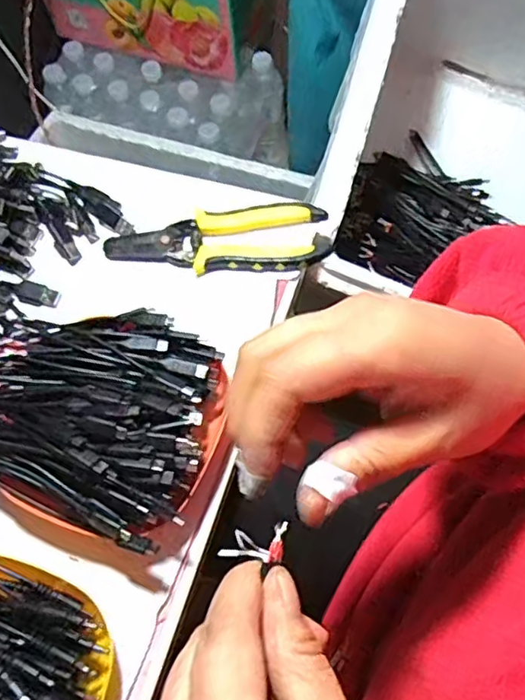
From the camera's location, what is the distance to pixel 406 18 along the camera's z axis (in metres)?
0.657

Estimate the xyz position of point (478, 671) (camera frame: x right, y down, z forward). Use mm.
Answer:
(87, 129, 234)

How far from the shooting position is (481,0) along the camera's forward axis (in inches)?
23.41

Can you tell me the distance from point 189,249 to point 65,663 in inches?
11.46

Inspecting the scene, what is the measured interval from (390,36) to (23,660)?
1.722ft

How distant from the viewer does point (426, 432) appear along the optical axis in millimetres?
219

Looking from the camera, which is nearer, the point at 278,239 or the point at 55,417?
the point at 55,417

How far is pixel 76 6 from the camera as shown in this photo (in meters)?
0.963

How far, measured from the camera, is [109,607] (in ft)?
1.193

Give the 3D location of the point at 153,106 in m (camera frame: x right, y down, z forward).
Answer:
(-0.166, -0.371, 0.957)

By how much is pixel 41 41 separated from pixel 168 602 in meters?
0.959

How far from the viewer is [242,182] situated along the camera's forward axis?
908mm

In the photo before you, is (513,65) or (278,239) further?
(513,65)

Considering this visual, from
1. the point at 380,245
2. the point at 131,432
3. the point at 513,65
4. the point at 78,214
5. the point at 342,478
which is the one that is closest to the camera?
the point at 342,478

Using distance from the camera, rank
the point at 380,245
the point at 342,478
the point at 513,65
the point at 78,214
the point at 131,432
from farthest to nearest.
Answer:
the point at 513,65 > the point at 380,245 > the point at 78,214 > the point at 131,432 > the point at 342,478

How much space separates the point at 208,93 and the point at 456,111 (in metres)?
0.395

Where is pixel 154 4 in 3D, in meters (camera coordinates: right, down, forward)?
(-0.151, -0.490, 0.892)

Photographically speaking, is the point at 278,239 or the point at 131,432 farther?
the point at 278,239

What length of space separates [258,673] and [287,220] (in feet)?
1.178

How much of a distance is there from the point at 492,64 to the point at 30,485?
639 millimetres

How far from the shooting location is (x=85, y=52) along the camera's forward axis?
1007mm

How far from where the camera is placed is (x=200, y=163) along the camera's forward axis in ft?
2.987

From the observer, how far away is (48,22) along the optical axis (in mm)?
991
